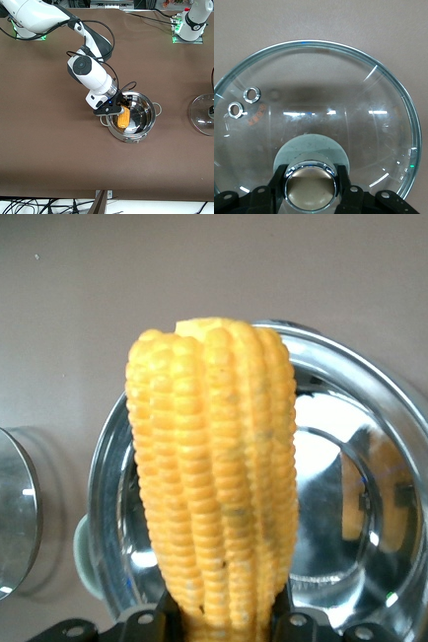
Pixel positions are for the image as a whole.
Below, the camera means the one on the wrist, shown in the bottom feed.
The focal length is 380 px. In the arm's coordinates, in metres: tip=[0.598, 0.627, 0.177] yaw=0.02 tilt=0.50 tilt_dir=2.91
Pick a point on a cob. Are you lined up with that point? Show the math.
Cob: at (218, 491)
Going straight down, the gripper lands at: (340, 524)
Gap right in the image ≈ 0.027 m (measured parallel to the ground, though from here the point appears left of the landing spot)
Gap up in the image ≈ 0.048 m
Image right, in the arm's axes = (cos(yaw), sin(yaw)) = (cos(0.02), sin(0.02)) = (1.000, 0.020)
Image up, in the arm's axes = (-sin(yaw), cos(yaw)) = (-0.020, 1.000)
Move = gap right × image right + gap up × image up = 0.027 × (1.000, 0.020) + 0.048 × (-0.020, 1.000) = (0.026, 0.049) m
Goal = tip + move = (0.598, 0.627) + (0.026, 0.049) = (0.624, 0.676) m
Distance to move = √(0.026² + 0.049²) = 0.055 m
Lined up (within 0.02 m)? 0.055 ≥ 0.02, so no
